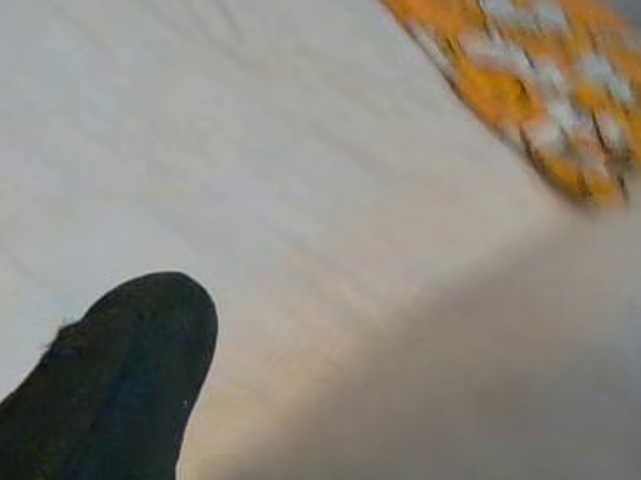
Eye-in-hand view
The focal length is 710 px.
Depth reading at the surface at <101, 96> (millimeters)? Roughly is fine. Approx. 544 mm
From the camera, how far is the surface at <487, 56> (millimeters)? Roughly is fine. Approx. 959 mm
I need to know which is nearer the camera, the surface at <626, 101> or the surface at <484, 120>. The surface at <484, 120>
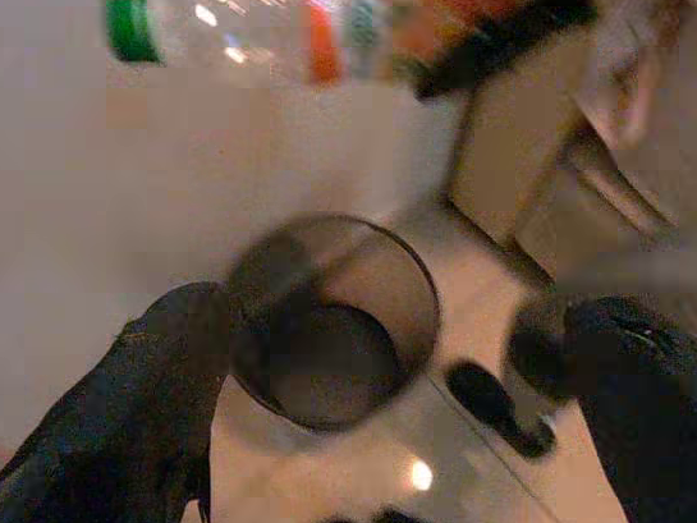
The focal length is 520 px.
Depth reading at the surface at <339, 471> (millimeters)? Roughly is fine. Approx. 723 mm
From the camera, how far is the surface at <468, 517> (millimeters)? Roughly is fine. Approx. 707 mm
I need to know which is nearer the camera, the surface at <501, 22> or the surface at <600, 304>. The surface at <600, 304>
